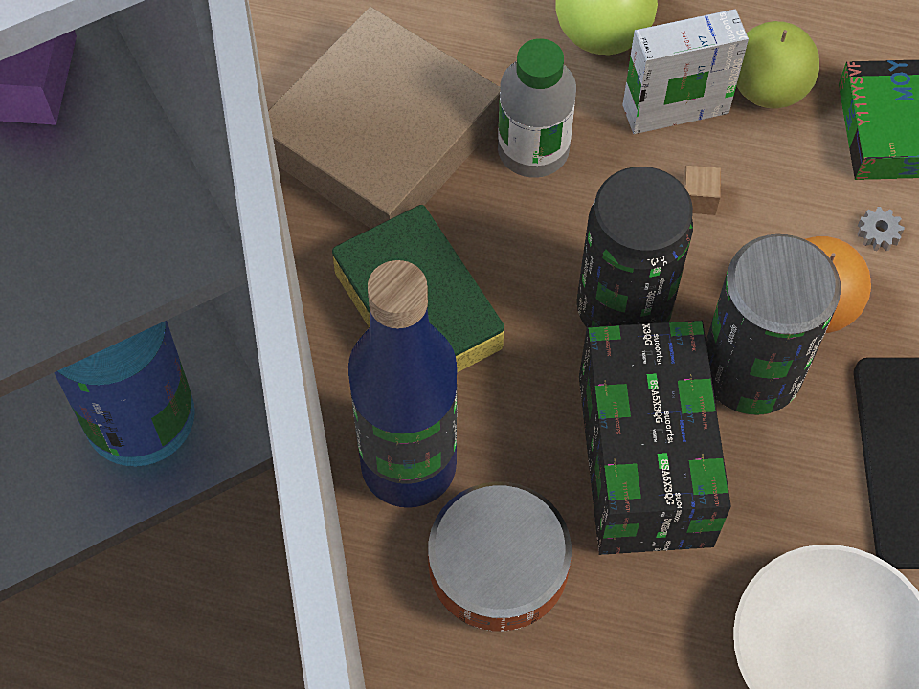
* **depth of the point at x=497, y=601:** 95.0 cm
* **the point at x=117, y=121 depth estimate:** 84.6 cm
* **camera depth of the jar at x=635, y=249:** 95.2 cm
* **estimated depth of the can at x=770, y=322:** 93.5 cm
